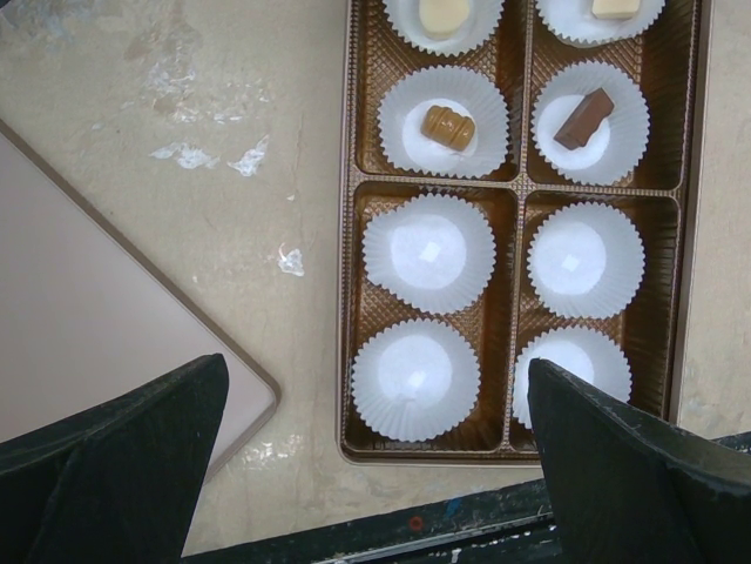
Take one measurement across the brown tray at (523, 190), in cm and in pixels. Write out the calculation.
Real size ≈ 20.2 cm
Edge pixels: (340, 228), (692, 234)
Size in the image = √((692 − 340)² + (234 − 228)²) = 352 px
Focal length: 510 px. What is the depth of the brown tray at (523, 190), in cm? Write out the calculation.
Distance = focal length × real size ÷ size in the image = 510 × 20.2 ÷ 352 = 29.3 cm
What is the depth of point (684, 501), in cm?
6.8
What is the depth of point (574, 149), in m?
0.32
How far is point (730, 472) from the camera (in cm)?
6.8
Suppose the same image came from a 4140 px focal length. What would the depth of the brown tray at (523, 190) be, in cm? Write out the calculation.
Distance = focal length × real size ÷ size in the image = 4140 × 20.2 ÷ 352 = 237.6 cm
